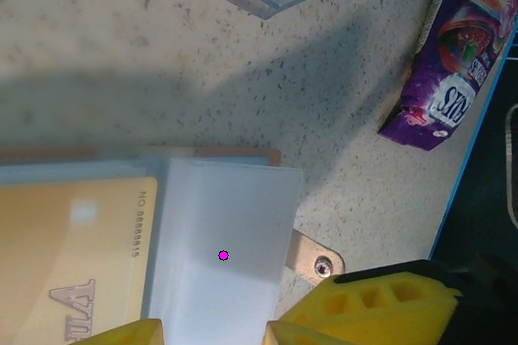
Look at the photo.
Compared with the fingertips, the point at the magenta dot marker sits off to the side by 0.4 cm to the right.
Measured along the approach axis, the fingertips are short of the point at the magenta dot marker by 6.8 cm.
